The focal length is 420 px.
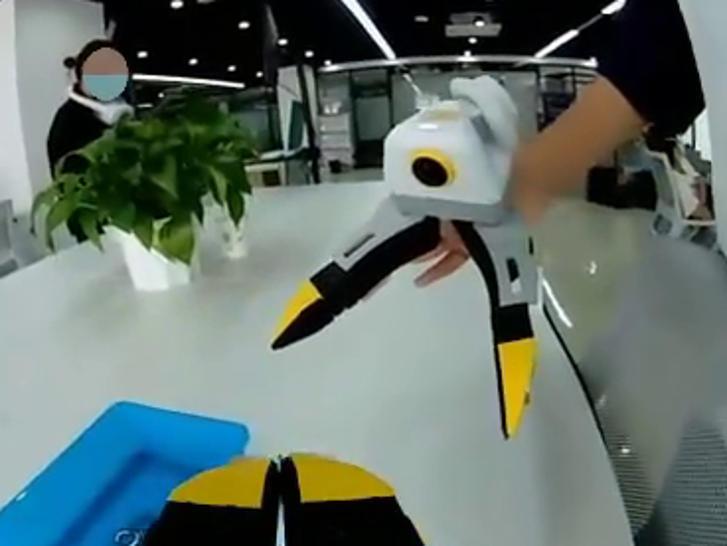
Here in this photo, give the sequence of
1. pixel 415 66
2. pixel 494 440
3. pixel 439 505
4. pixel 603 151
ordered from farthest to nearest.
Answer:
pixel 415 66 > pixel 494 440 > pixel 603 151 > pixel 439 505

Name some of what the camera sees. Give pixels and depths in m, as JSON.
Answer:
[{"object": "plant", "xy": [155, 181], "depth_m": 0.495}]

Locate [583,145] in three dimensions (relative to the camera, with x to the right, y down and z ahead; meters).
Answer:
(0.174, -0.094, 0.279)

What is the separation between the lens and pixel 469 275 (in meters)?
0.654

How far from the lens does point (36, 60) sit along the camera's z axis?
6.740 feet

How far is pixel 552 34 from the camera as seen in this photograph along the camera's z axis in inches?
194.65

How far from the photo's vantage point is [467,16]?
4.816 m

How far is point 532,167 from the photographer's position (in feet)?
0.925

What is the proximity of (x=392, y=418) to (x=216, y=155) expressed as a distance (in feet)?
1.525

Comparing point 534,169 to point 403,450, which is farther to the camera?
point 403,450

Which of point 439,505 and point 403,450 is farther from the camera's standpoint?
point 403,450

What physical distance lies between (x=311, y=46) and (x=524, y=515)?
5860 millimetres

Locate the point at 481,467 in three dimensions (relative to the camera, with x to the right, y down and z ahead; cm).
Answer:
(9.4, 14.4, 28.3)

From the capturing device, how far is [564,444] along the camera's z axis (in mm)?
294

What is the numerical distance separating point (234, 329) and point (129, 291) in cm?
28.6

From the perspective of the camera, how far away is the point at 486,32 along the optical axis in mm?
5043

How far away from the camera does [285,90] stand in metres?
1.820

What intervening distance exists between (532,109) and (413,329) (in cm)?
595.1
